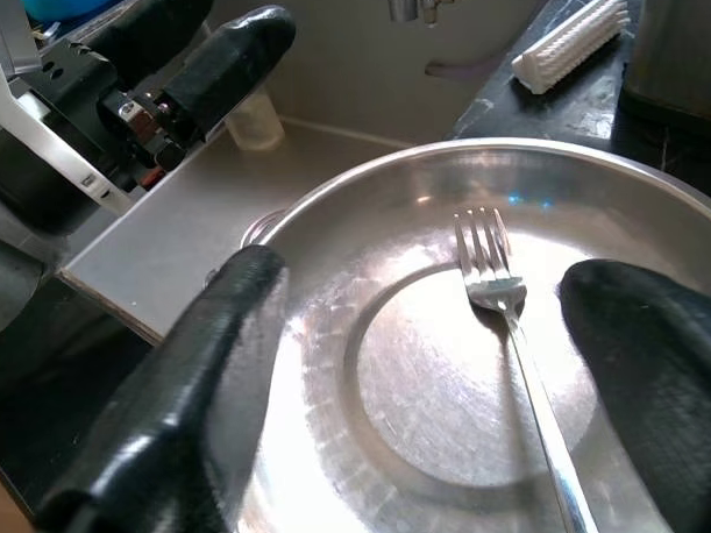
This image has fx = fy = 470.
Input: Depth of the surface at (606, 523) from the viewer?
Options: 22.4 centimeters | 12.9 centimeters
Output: 12.9 centimeters
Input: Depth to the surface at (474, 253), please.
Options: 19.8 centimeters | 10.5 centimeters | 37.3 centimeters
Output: 19.8 centimeters
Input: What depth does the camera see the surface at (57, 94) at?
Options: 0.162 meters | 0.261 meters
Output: 0.162 meters
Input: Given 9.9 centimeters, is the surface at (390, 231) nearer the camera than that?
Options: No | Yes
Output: No
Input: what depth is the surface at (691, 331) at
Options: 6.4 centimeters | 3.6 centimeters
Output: 6.4 centimeters
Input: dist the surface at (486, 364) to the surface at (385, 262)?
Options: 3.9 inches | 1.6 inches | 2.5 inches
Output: 2.5 inches
